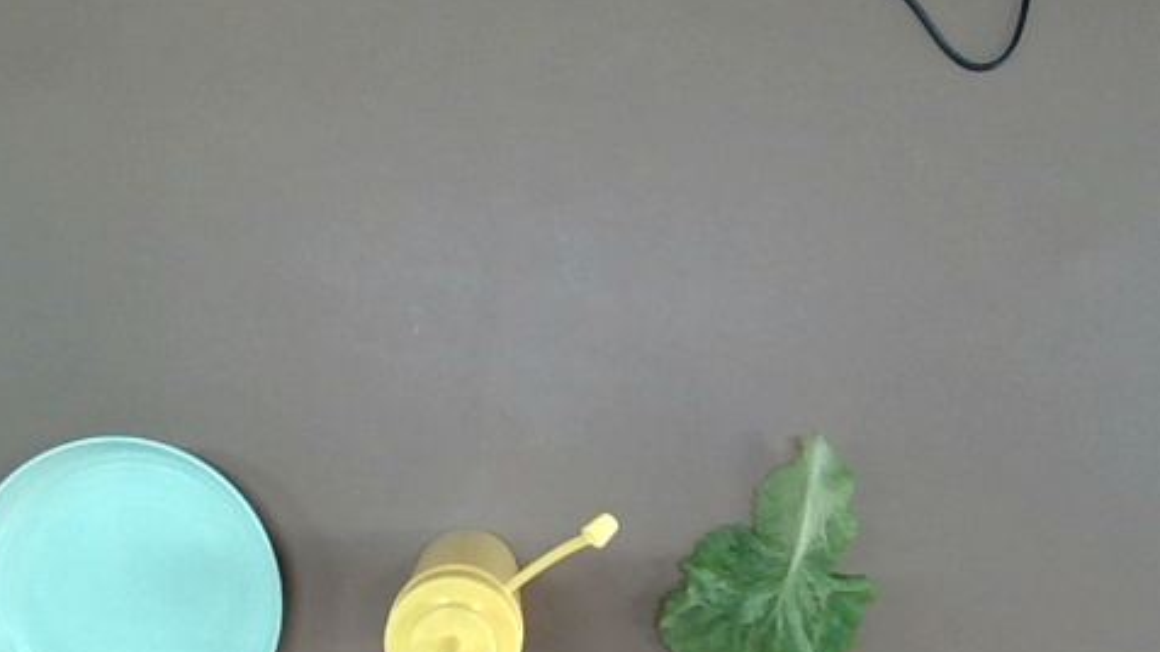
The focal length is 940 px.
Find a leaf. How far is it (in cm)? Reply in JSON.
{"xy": [762, 614], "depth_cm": 56.4}
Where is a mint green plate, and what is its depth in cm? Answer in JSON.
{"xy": [117, 565], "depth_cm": 57.9}
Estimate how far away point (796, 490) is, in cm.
57.3
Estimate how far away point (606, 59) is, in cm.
56.5
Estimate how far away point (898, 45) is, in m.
0.561
